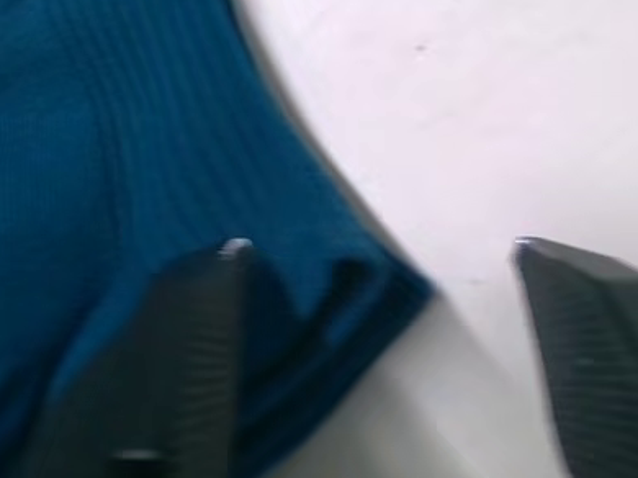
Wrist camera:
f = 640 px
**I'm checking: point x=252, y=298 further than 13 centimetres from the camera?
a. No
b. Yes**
a. No

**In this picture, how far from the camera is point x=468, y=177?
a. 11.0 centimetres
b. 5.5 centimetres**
a. 11.0 centimetres

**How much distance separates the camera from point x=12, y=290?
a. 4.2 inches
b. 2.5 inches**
a. 4.2 inches

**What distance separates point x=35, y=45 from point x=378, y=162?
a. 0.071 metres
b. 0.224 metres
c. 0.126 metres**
a. 0.071 metres

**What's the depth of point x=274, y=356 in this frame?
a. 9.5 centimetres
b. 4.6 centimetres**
a. 9.5 centimetres

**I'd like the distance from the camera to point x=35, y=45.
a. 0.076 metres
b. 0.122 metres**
b. 0.122 metres

